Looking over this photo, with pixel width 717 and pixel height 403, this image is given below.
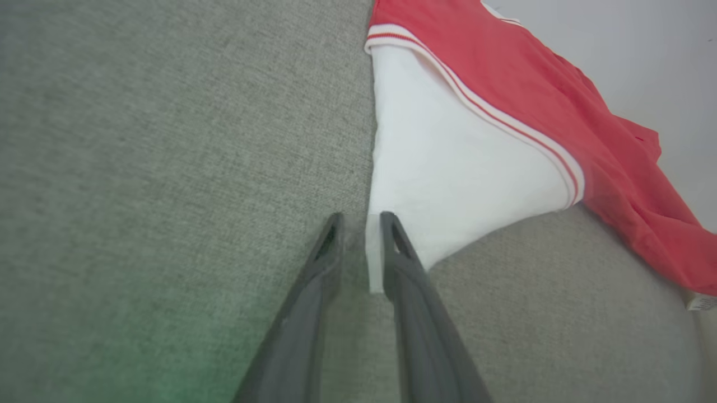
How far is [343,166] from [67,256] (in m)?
0.089

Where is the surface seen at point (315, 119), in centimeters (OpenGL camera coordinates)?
(-1.8, 3.9, -11.2)

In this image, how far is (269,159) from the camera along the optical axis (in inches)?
3.88

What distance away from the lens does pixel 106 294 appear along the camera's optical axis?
7.0 centimetres

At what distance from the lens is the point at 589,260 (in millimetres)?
174

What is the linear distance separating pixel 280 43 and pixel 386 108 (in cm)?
5.5

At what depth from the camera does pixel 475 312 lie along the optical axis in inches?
4.71

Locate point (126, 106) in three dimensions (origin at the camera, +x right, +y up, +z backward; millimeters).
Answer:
(-74, 34, -83)

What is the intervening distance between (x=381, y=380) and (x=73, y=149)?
122 mm

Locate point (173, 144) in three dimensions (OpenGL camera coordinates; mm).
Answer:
(-60, 22, -86)

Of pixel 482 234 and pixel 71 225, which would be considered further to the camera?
pixel 482 234

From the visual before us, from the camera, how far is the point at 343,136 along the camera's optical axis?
115 millimetres

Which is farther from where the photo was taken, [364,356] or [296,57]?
[296,57]

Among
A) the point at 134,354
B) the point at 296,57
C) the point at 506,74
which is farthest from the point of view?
the point at 506,74

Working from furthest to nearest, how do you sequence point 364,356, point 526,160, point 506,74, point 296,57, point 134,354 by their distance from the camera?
point 506,74
point 526,160
point 296,57
point 364,356
point 134,354

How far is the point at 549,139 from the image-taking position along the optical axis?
0.176 m

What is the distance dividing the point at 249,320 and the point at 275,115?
75 mm

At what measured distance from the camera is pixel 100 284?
0.230ft

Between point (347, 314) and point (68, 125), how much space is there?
0.105 m

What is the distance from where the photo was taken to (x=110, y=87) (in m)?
0.083

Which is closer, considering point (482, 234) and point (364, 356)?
point (364, 356)

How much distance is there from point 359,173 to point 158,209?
0.071 metres

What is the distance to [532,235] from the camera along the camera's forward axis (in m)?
0.153
